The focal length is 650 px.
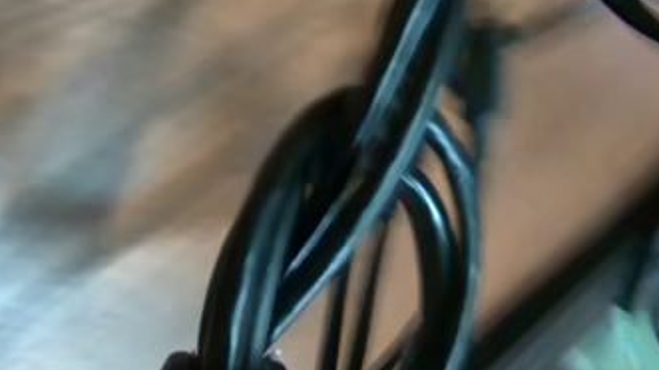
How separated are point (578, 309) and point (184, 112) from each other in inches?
10.47

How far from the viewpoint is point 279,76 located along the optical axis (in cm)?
14.6

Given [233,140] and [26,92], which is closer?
[26,92]

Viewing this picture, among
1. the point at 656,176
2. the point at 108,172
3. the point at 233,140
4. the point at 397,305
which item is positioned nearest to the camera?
the point at 108,172

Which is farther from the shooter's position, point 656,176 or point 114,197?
point 656,176

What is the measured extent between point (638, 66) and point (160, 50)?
239 millimetres

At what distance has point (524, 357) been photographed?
31.5 centimetres

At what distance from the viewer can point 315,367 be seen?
21.7 cm

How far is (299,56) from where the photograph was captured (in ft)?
0.484

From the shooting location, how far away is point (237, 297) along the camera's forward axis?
8.9 centimetres

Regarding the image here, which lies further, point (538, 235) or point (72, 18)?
point (538, 235)

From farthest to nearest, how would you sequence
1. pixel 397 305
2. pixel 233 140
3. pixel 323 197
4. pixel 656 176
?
pixel 656 176
pixel 397 305
pixel 233 140
pixel 323 197

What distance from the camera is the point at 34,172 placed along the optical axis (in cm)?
11.3

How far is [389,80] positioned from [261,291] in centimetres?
3.8

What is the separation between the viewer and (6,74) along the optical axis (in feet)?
0.331

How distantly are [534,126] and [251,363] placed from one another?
0.191 m

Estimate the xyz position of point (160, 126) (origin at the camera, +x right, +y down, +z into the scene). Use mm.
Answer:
(-35, -12, 129)

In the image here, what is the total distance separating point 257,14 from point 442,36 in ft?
0.145

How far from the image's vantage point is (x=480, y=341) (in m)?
0.310

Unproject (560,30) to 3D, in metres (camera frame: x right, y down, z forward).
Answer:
(0.077, -0.052, 0.229)

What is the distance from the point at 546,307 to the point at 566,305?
11 millimetres

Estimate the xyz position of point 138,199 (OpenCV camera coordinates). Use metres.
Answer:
(-0.041, 0.003, 0.134)

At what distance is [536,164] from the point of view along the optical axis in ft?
0.882
